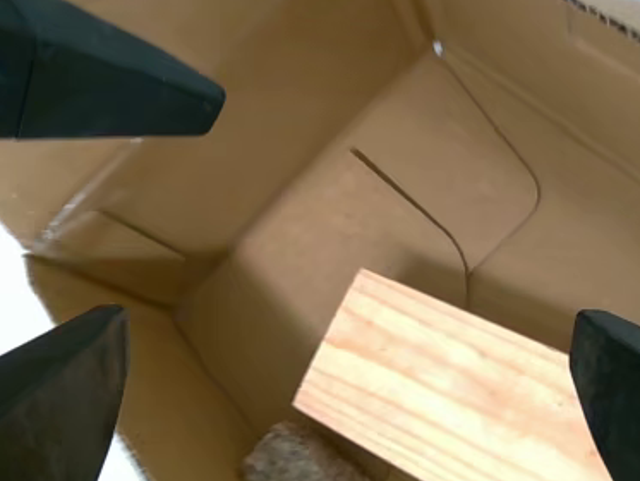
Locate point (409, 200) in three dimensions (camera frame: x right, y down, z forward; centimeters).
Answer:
(4.0, -1.9, 30.9)

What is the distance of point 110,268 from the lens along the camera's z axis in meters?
0.285

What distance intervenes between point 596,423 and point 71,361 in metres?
0.075

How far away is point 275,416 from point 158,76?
0.216 metres

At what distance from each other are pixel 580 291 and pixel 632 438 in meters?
0.193

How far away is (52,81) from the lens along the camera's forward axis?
107mm

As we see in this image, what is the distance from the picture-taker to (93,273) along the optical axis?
280mm

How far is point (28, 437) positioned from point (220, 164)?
0.728 ft

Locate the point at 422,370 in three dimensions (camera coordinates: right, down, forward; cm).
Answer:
(3.7, 4.7, 24.5)

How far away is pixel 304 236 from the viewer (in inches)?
12.75

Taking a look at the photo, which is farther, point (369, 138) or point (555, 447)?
point (369, 138)

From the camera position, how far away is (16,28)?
0.326 ft

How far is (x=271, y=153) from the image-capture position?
1.012ft

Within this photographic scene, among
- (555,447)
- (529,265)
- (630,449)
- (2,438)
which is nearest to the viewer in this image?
(2,438)

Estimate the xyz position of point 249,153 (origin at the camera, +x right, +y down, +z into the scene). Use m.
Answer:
(-0.032, -0.039, 0.298)

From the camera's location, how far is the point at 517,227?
11.42 inches

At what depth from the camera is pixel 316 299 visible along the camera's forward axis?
1.023 ft

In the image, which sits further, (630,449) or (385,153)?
(385,153)

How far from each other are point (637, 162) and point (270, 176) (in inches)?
6.24

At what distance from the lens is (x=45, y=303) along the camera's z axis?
243 millimetres

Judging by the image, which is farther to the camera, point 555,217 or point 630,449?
point 555,217

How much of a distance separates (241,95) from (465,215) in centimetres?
11.2

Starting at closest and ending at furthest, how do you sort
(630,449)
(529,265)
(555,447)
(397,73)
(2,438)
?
(2,438)
(630,449)
(555,447)
(529,265)
(397,73)
